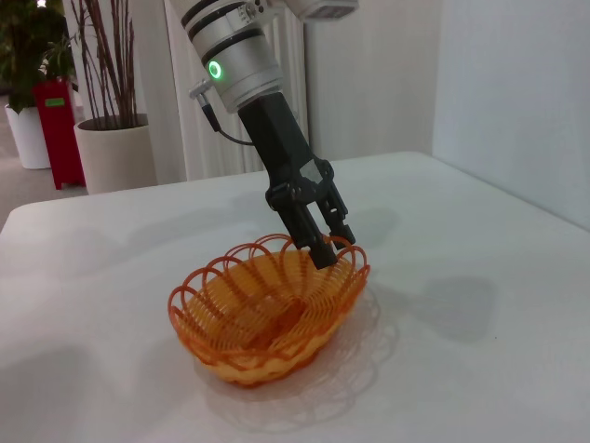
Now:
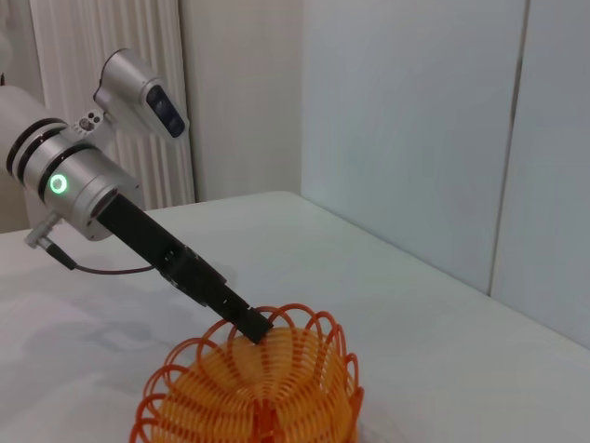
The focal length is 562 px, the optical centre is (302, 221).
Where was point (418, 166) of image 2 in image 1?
[571, 118]
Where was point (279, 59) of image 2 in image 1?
[405, 14]
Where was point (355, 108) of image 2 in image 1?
[498, 58]
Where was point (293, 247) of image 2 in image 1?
[425, 205]
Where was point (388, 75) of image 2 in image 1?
[539, 20]
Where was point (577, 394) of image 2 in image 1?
out of view
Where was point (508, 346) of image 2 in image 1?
out of view
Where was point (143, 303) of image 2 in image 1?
hidden
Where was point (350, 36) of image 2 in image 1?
out of view
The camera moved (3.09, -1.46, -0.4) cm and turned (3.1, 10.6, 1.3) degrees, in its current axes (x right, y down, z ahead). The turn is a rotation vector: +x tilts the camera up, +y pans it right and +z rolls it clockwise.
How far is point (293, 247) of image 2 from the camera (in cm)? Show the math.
Same point in image 1: (425, 205)
Lens distortion: small
Corrected for the turn = (425, 205) rotated by (-3.1, -10.6, -1.3) degrees = (319, 234)
Shift in x = 319 - 293 = 26 px
Pixels from centre = 319 - 302 = 17 px
Depth = (focal length × move right - pixels from centre × move ahead) / shift = (562 × 3.09 - 17 × (-0.4)) / 26 = (1736.58 - (-6.8)) / 26 = 1743.38 / 26 = 67.1 cm
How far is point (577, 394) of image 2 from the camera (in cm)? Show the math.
Same point in image 1: out of view, so can't triangulate
Depth by eye ≈ 40.3 cm
